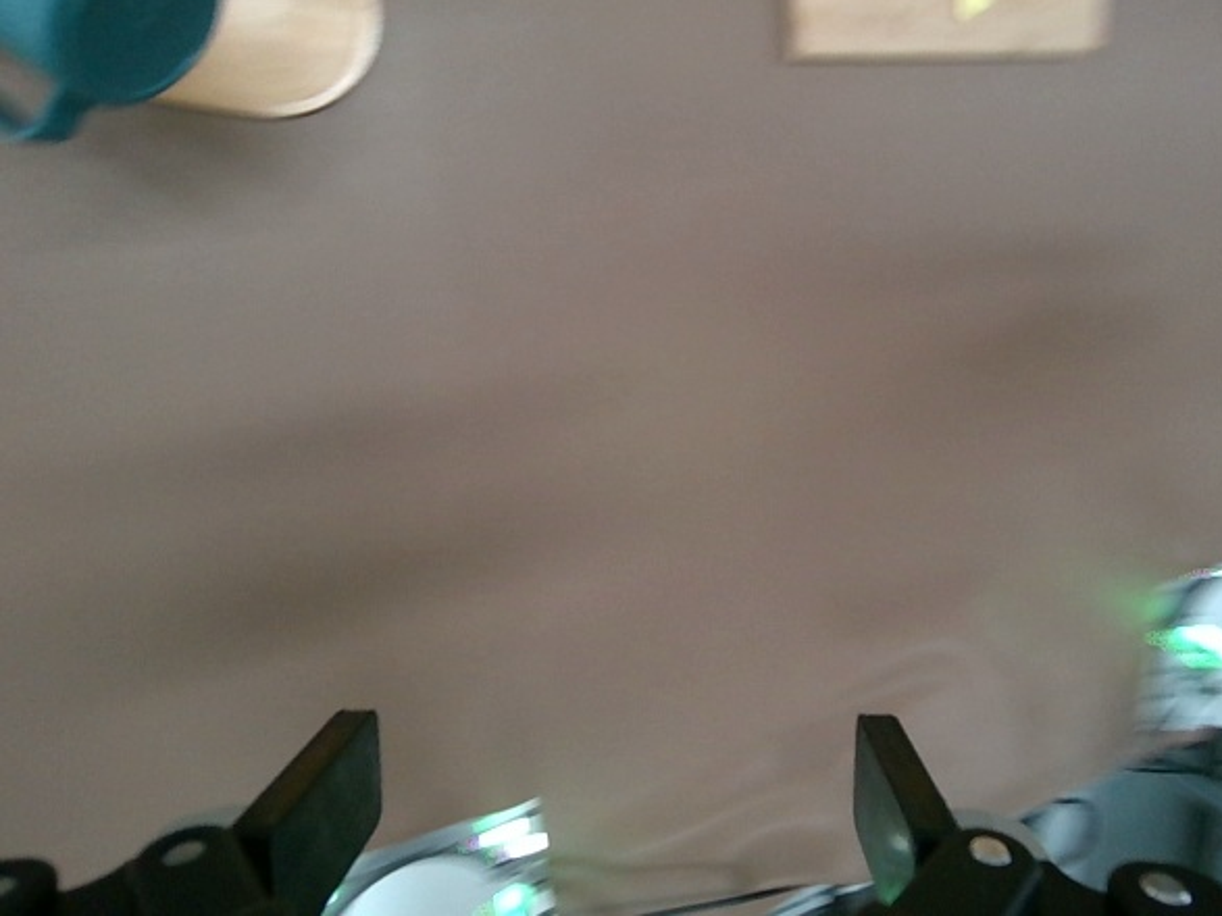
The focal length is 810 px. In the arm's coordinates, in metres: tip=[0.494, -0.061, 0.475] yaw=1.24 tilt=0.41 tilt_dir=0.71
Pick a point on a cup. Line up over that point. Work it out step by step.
Cup: at (105, 5)
Going straight down, the gripper lands at: (428, 337)
Error right in the image ≈ -0.136 m
Error up in the image ≈ 0.190 m
Image right, in the arm's axes = (cos(yaw), sin(yaw)) = (cos(1.24), sin(1.24)) = (0.325, 0.946)
Image up, in the arm's axes = (-sin(yaw), cos(yaw)) = (-0.946, 0.325)
Move = error right · image right + error up · image up = -0.136 · (0.325, 0.946) + 0.190 · (-0.946, 0.325) = (-0.224, -0.067) m
New position = tip + move = (0.494, -0.061) + (-0.224, -0.067) = (0.270, -0.128) m
Length of the move = √((-0.224)² + (-0.067)²) = 0.234 m
Lined up before the move (within 0.02 m)? 0.234 ≥ 0.02, so no
